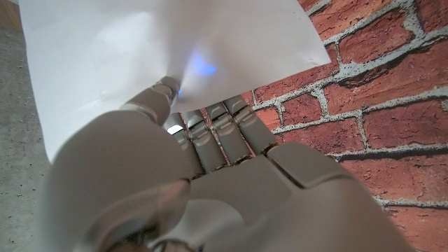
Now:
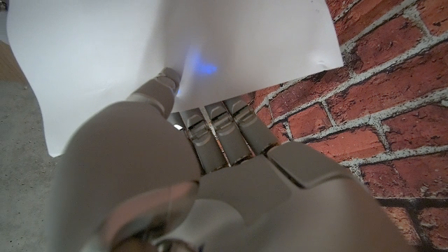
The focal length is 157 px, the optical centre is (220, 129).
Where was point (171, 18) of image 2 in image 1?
out of view
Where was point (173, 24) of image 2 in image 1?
out of view
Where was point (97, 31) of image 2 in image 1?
out of view
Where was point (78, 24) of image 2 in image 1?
out of view
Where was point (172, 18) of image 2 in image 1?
out of view
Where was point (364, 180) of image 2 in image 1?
hidden
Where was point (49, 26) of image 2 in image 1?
out of view
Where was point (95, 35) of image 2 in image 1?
out of view
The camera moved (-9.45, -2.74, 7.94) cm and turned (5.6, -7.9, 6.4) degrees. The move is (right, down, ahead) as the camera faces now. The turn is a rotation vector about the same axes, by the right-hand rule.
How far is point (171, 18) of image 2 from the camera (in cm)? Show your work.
Match in image 1: out of view, so can't triangulate
Estimated depth ≈ 13.6 cm
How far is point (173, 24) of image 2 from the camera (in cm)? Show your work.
Match in image 1: out of view, so can't triangulate
Estimated depth ≈ 13.7 cm
